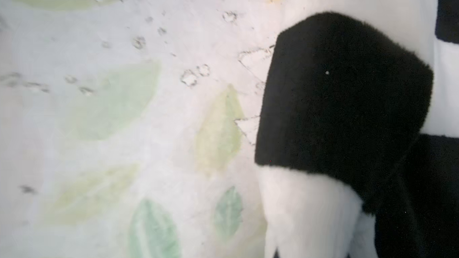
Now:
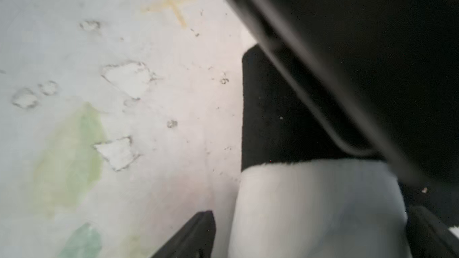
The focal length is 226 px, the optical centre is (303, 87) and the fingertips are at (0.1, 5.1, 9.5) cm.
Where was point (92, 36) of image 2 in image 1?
[231, 26]
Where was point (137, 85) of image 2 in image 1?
[265, 70]
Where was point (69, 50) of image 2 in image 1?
[216, 38]
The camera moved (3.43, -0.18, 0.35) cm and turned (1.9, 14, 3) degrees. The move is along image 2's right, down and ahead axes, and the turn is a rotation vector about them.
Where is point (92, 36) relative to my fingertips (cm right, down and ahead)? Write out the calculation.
In image 1: (231, 26)
Lens distortion: small
With the camera's turn undone = (231, 26) rotated by (-1.9, -14, -3) degrees = (161, 33)
Disparity in x = 161 - 92 = 69 px
Pixels from centre = 161 - 303 = -142 px
Depth = (focal length × move right - pixels from centre × move ahead) / disparity = (226 × 3.43 - (-142) × 0.35) / 69 = (775.18 - (-49.7)) / 69 = 824.88 / 69 = 12.0 cm
Right of the camera = (x - centre x) × depth / focal length = (92 - 303) × 12.0 / 226 = -11.2 cm
Down from the camera = (y - centre y) × depth / focal length = (36 - 87) × 12.0 / 226 = -2.7 cm
Offset = (right, down, depth) - fingertips = (-11.2, -2.7, 12.0) - (0.1, 5.1, 9.5) = (-11.3, -7.8, 2.5) cm
If I closed now, would that point be between the fingertips? no
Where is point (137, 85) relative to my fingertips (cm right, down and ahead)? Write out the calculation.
In image 1: (265, 70)
Lens distortion: small
With the camera's turn undone = (265, 70) rotated by (-1.9, -14, -3) degrees = (204, 80)
Disparity in x = 204 - 137 = 67 px
Pixels from centre = 204 - 303 = -99 px
Depth = (focal length × move right - pixels from centre × move ahead) / disparity = (226 × 3.43 - (-99) × 0.35) / 67 = (775.18 - (-34.65)) / 67 = 809.83 / 67 = 12.1 cm
Right of the camera = (x - centre x) × depth / focal length = (137 - 303) × 12.1 / 226 = -8.9 cm
Down from the camera = (y - centre y) × depth / focal length = (85 - 87) × 12.1 / 226 = -0.1 cm
Offset = (right, down, depth) - fingertips = (-8.9, -0.1, 12.1) - (0.1, 5.1, 9.5) = (-9.0, -5.2, 2.6) cm
If I closed now, would that point be between the fingertips? no
